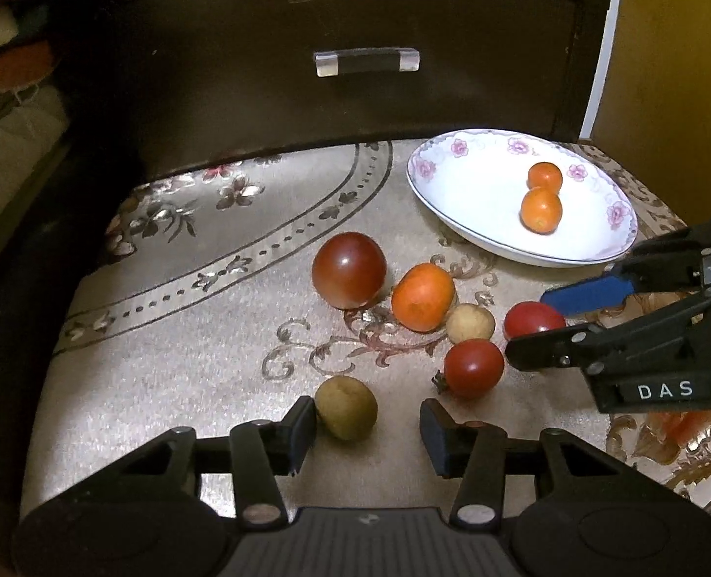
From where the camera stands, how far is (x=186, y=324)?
19.9cm

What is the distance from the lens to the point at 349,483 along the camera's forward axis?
0.138 m

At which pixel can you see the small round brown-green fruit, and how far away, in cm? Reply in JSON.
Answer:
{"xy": [346, 408], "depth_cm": 14.0}

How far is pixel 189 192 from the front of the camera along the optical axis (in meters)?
0.297

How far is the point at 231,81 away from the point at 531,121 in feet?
1.020

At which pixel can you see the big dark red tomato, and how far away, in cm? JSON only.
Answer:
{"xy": [348, 269], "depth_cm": 18.4}

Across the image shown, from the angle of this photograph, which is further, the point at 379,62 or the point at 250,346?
the point at 379,62

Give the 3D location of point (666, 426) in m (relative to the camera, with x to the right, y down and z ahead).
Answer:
(0.174, 0.072, 0.136)

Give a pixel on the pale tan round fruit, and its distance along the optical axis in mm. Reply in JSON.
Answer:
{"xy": [470, 322], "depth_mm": 171}

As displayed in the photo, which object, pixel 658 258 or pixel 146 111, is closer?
pixel 658 258

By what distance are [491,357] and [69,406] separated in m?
0.233

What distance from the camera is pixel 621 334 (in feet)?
0.348

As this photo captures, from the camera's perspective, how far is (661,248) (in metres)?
0.140

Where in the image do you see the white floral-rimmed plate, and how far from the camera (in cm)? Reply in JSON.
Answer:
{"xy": [442, 196], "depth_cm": 25.9}

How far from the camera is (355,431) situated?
14.0cm

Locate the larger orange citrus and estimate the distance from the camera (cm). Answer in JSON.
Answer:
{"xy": [423, 297], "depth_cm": 17.6}

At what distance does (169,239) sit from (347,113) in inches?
7.62

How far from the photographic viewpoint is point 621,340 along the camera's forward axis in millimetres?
105

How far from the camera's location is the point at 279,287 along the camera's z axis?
0.717 ft

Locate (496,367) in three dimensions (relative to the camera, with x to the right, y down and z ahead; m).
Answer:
(0.064, 0.035, 0.154)

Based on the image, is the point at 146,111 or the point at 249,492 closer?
the point at 249,492

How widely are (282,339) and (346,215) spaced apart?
0.116 m
